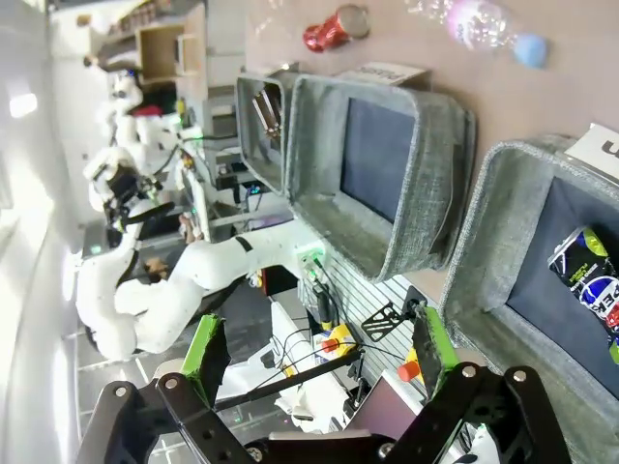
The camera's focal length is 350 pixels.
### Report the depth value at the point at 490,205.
About 0.307 m from the camera.

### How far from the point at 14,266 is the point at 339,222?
Approximately 2.808 m.

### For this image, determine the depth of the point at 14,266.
Approximately 2.068 m.

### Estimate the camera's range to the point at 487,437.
Roughly 0.463 m from the viewpoint.

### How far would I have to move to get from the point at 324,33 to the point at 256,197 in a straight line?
That's roughly 2.029 m.

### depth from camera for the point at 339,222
It's roughly 0.545 m from the lens.

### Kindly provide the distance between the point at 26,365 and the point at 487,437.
It comes to 2.856 m.

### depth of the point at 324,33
Maybe 0.487 m.

